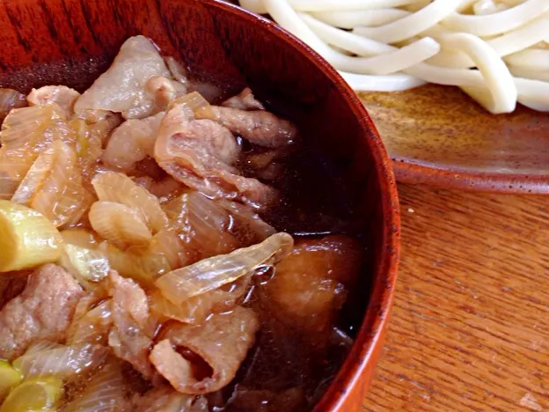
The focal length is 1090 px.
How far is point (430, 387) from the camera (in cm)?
30.8
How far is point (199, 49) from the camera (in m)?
0.321
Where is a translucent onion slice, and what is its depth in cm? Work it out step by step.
Position in the image: (223, 268)
Edges: (161, 292), (293, 241)
Size in pixels = √((293 - 161)² + (292 - 241)²) = 142 px
True size ≈ 3.5 cm
Depth = focal length × true size / size in pixels = 1090 × 3.5 / 142 = 26.9 cm
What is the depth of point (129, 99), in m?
0.311
